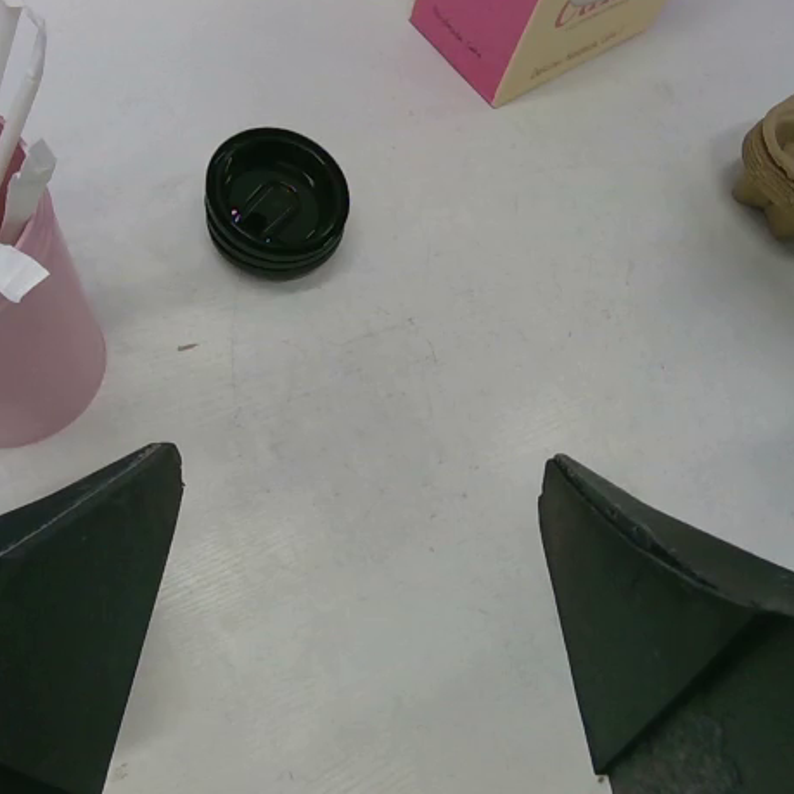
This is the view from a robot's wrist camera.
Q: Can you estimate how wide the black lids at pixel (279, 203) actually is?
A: 91 millimeters
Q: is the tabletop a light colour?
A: yes, it's whitish
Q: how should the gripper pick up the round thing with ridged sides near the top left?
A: grip it gently by its sides
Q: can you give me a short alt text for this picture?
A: a robot gripper over a white table with a few scattered objects, including a pink container and part of a pink and cream box.
